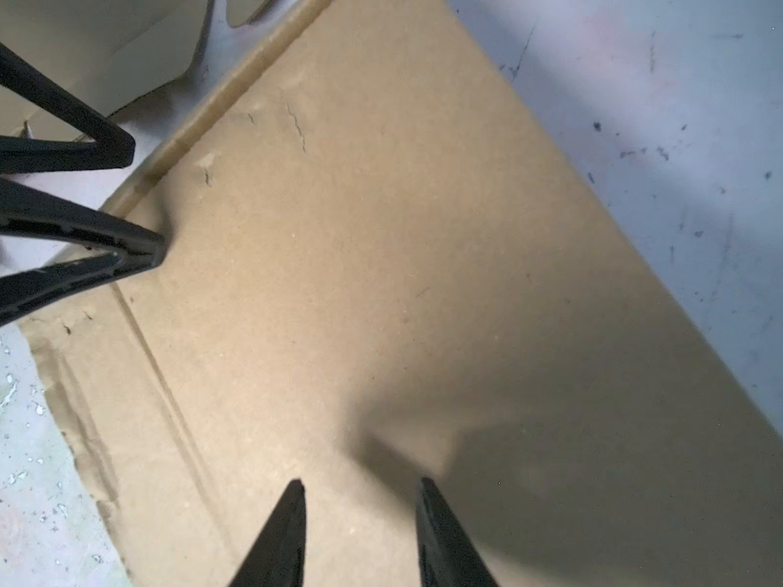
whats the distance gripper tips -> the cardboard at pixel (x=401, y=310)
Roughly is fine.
5 centimeters
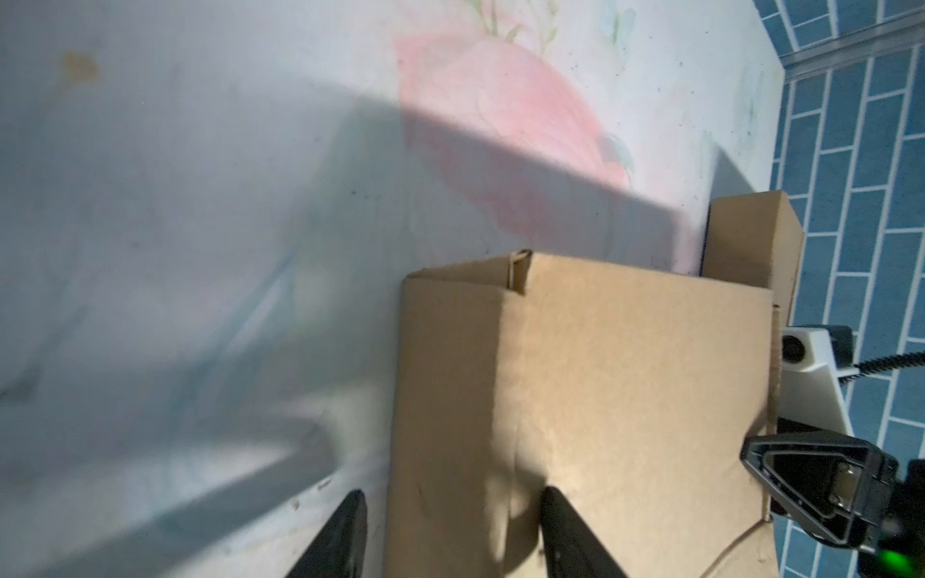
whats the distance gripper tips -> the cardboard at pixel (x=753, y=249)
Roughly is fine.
38 centimeters
